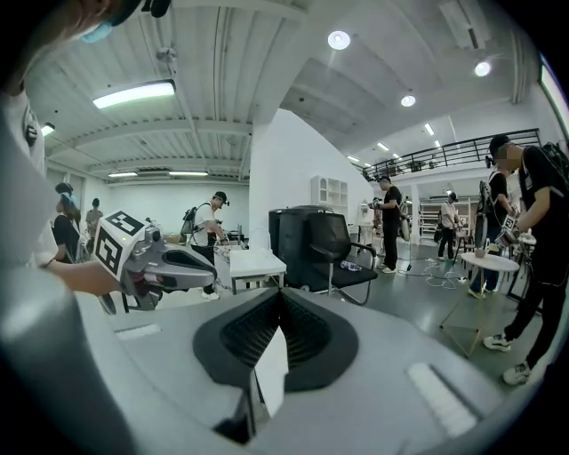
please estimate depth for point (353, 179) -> The depth is 139.5 inches.
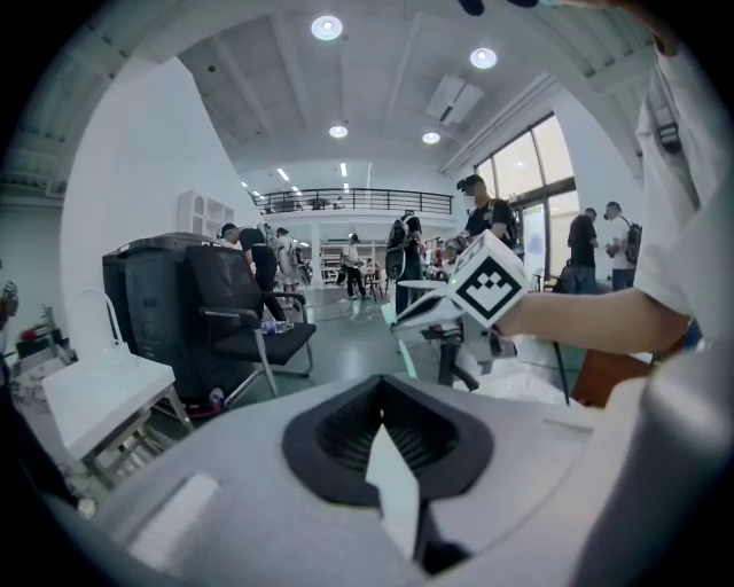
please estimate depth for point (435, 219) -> The depth is 232.4 inches.
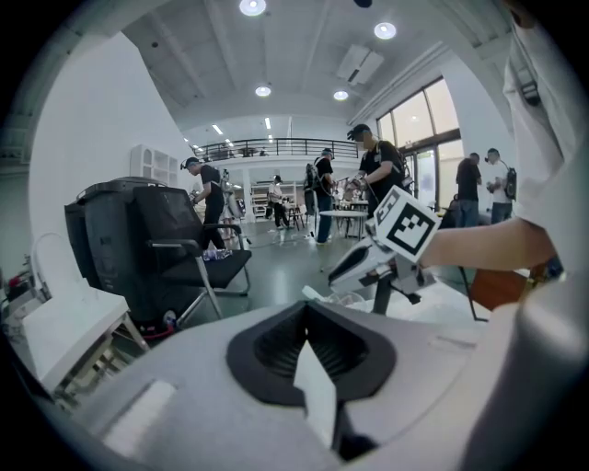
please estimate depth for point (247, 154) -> The depth is 202.4 inches.
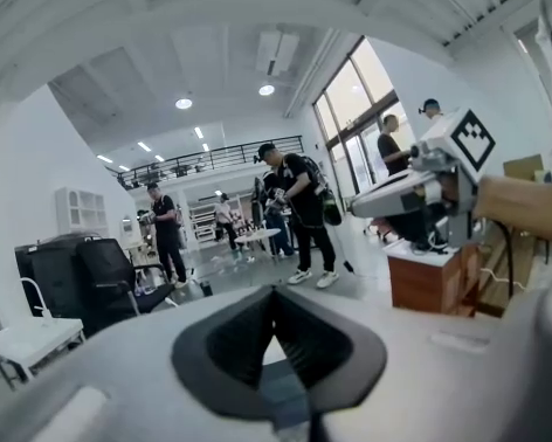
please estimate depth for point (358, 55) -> The depth is 124.1 inches.
